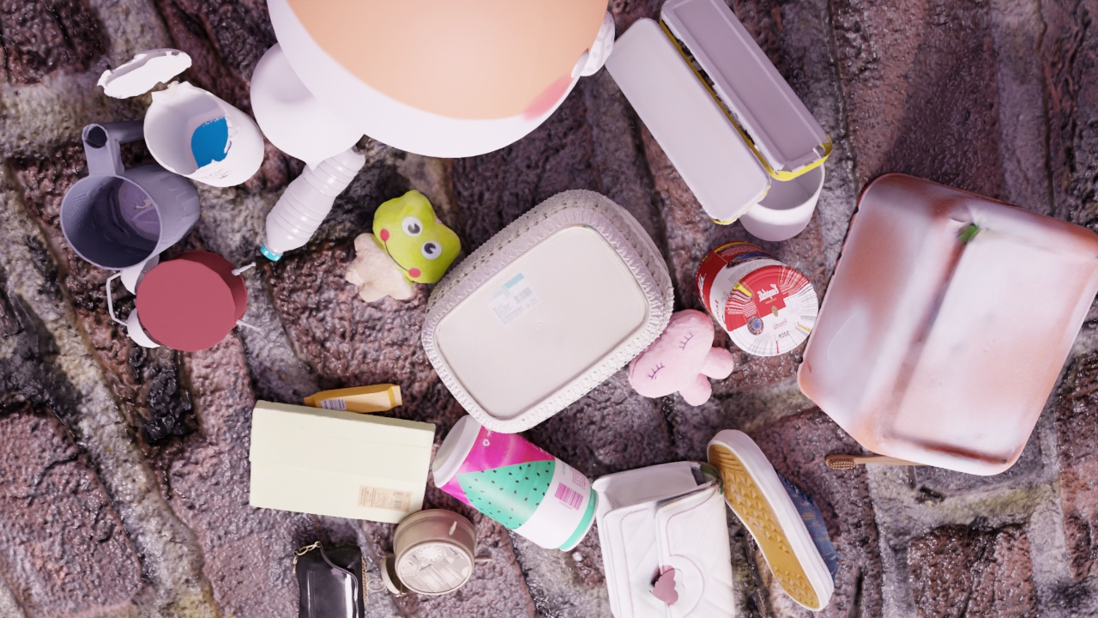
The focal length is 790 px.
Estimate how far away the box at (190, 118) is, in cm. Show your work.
Opposite edges: (127, 62), (245, 181)
Physical size ≈ 14.3 cm
Size in pixels = √((245 - 127)² + (181 - 62)²) = 168 px
Depth = focal length · physical size / size in pixels = 790 · 14.3 / 168 = 67.2 cm
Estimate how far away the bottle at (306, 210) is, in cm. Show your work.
Opposite edges: (353, 147), (271, 260)
Physical size ≈ 13.3 cm
Size in pixels = √((353 - 271)² + (260 - 147)²) = 140 px
Depth = focal length · physical size / size in pixels = 790 · 13.3 / 140 = 75.0 cm
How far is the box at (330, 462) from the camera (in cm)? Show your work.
Opposite edges: (249, 452), (428, 474)
Physical size ≈ 19.2 cm
Size in pixels = √((428 - 249)² + (474 - 452)²) = 180 px
Depth = focal length · physical size / size in pixels = 790 · 19.2 / 180 = 84.3 cm
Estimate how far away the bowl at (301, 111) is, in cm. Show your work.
Opposite edges: (259, 60), (344, 152)
Physical size ≈ 11.1 cm
Size in pixels = √((344 - 259)² + (152 - 60)²) = 125 px
Depth = focal length · physical size / size in pixels = 790 · 11.1 / 125 = 70.2 cm
